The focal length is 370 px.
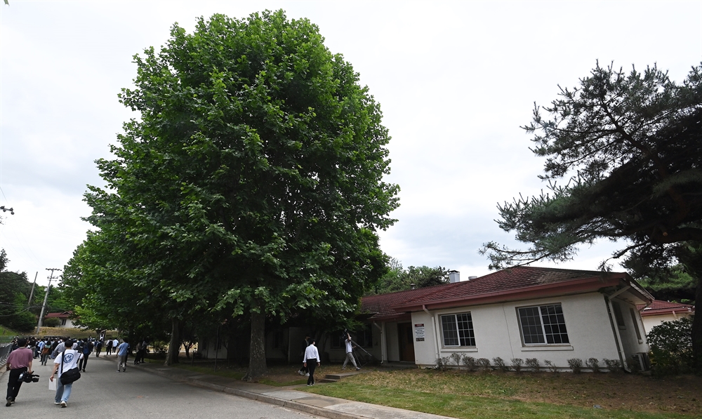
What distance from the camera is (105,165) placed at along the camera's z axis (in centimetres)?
1370

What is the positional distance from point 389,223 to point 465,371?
21.4 feet

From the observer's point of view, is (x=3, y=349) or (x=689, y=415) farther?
(x=3, y=349)

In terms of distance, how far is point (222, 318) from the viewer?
1622cm

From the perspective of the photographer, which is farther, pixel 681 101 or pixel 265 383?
pixel 265 383

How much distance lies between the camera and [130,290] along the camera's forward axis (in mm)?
13742

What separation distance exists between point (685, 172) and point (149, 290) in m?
15.8

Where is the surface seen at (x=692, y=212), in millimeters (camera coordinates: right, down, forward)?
(10054, 83, 10758)

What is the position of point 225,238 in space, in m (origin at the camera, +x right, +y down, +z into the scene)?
(-3.65, 0.84, 10.63)

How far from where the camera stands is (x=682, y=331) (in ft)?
41.4

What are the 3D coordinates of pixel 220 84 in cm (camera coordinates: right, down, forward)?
(-387, -372, 1087)

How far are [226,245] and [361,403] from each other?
638cm

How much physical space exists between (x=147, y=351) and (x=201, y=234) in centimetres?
2689

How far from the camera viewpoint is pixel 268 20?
14773mm

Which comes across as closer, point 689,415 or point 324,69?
point 689,415

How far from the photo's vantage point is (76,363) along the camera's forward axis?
31.2 feet

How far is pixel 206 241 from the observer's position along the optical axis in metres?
11.1

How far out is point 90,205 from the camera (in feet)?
57.3

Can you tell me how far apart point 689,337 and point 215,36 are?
19550mm

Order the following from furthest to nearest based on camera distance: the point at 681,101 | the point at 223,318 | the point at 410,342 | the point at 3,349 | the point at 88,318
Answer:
the point at 88,318, the point at 3,349, the point at 410,342, the point at 223,318, the point at 681,101

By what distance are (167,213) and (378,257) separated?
9.29 meters

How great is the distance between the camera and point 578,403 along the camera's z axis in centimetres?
848

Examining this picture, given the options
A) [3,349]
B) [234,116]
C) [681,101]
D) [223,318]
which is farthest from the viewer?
[3,349]
